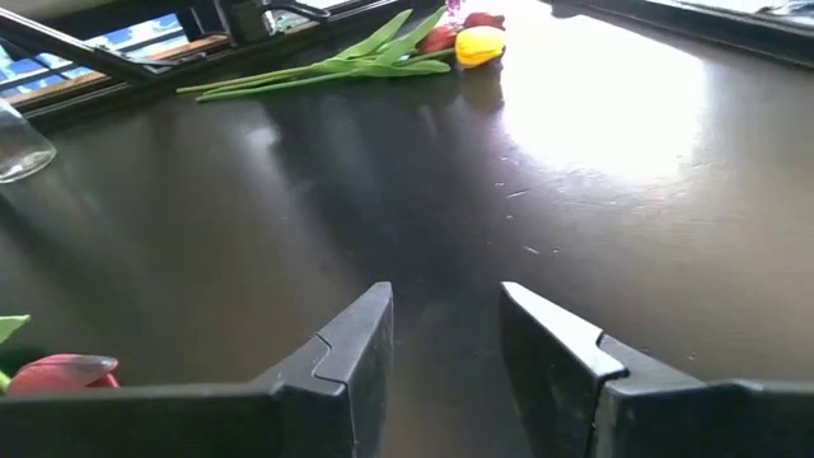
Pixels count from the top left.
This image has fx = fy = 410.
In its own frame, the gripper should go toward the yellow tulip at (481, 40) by 2.1 inches right and 3.5 inches up.
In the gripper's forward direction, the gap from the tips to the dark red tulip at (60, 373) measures 1.8 inches.
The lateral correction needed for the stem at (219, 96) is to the left.
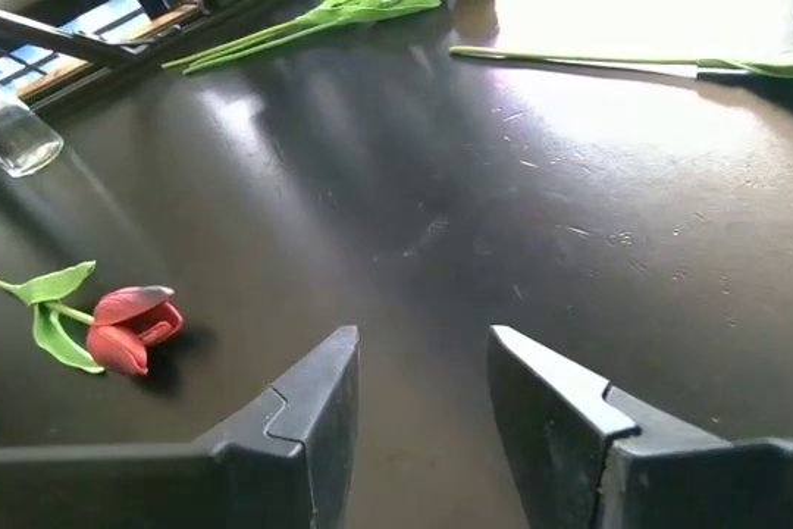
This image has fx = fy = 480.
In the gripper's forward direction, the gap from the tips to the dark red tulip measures 5.1 inches.
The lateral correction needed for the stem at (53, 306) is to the left.
